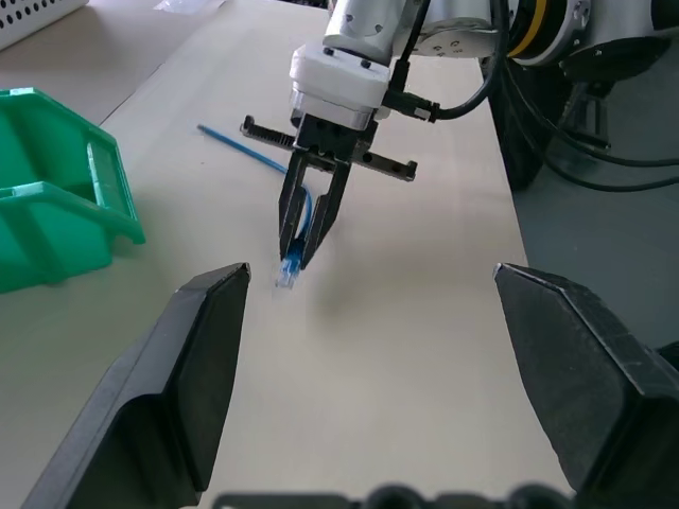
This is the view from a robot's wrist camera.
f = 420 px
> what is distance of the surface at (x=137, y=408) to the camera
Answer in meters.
0.060 m
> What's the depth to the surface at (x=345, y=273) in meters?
0.291 m
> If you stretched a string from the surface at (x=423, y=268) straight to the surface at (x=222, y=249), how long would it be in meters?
0.144 m
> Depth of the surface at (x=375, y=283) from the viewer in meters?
0.289 m
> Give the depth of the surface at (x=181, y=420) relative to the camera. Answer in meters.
0.063 m
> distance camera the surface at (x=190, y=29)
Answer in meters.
0.538 m
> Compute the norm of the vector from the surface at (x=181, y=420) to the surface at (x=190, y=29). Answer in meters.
0.597 m
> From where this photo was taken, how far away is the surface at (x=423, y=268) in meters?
0.304 m
